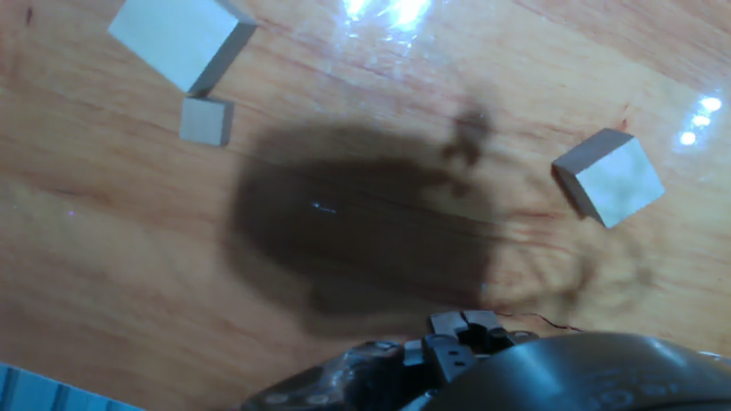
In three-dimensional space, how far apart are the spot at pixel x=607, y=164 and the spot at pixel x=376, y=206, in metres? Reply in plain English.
Somewhere around 0.17 meters.
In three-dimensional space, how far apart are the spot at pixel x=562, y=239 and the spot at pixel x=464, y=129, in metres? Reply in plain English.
Somewhere around 0.13 meters.
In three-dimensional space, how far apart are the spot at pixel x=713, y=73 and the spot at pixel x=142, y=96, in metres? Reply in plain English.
Somewhere around 0.44 meters.
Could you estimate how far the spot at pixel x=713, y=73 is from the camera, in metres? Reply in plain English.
About 0.40 meters from the camera.
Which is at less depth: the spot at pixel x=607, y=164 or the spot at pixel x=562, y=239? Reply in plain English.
It looks like the spot at pixel x=607, y=164 is nearer.
